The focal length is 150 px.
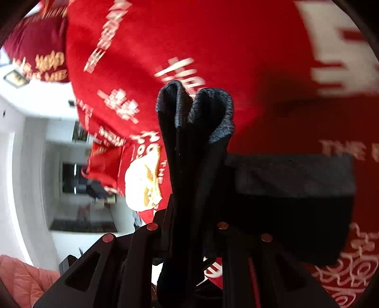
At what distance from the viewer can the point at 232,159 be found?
0.694 feet

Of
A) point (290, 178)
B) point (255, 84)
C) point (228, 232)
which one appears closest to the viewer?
point (228, 232)

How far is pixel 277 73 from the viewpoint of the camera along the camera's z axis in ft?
0.60

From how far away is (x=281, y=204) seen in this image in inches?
6.83

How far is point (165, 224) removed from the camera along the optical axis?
81 mm

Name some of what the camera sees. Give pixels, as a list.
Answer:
- pants (197, 133)

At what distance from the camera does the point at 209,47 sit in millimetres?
200

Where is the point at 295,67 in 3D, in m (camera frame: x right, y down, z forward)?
(0.178, -0.151, 0.150)

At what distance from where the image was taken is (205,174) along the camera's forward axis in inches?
3.50

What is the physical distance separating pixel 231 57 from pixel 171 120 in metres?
0.21

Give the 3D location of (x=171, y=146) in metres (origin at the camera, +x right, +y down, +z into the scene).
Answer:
(-0.009, -0.009, 0.089)

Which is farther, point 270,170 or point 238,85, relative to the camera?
point 238,85

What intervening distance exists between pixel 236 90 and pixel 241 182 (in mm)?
199

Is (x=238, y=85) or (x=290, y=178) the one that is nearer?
(x=290, y=178)

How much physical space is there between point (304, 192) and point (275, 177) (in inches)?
2.14

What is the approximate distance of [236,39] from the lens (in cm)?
16.3

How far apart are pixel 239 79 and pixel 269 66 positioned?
2.93 inches

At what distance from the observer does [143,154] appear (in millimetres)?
803
